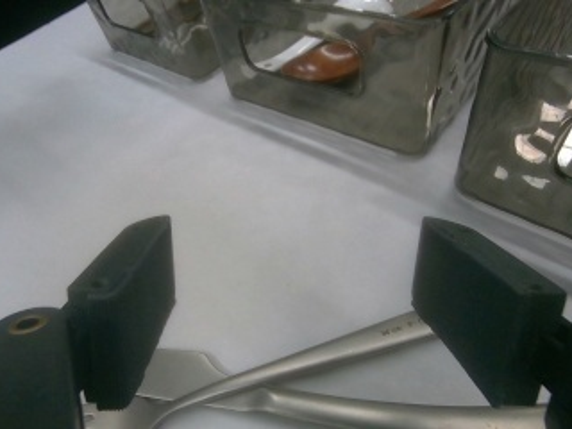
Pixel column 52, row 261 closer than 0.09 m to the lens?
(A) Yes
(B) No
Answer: B
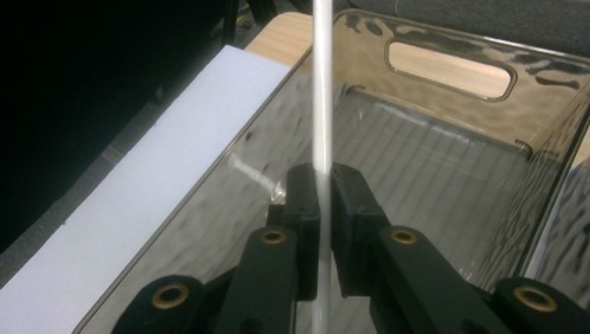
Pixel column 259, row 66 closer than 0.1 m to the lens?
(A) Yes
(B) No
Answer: B
